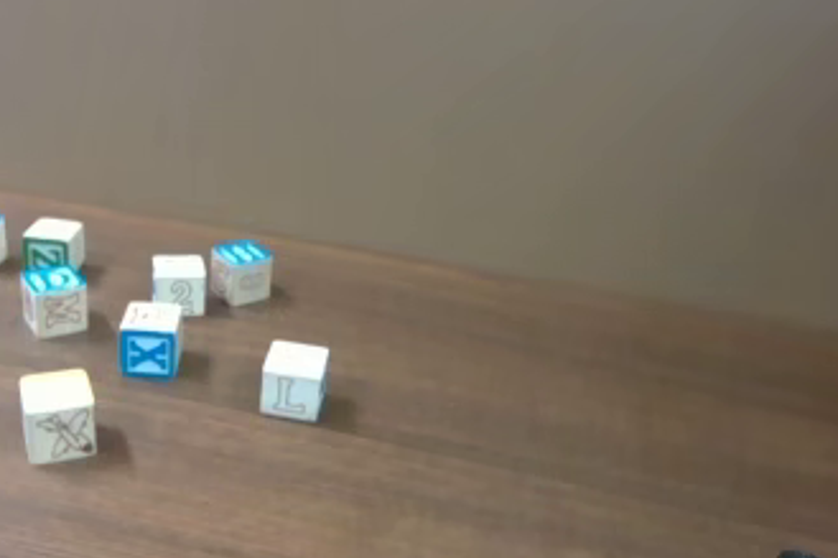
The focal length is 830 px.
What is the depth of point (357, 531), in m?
0.362
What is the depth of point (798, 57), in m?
0.539
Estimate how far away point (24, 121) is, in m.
0.642
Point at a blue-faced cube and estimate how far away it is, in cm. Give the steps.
Position in the image: (149, 329)
Edge pixels: (148, 378), (152, 302)
Size in pixels = √((152 - 148)² + (378 - 302)²) = 76 px
Physical size ≈ 4.2 cm
Depth = focal length · physical size / size in pixels = 830 · 4.2 / 76 = 45.9 cm
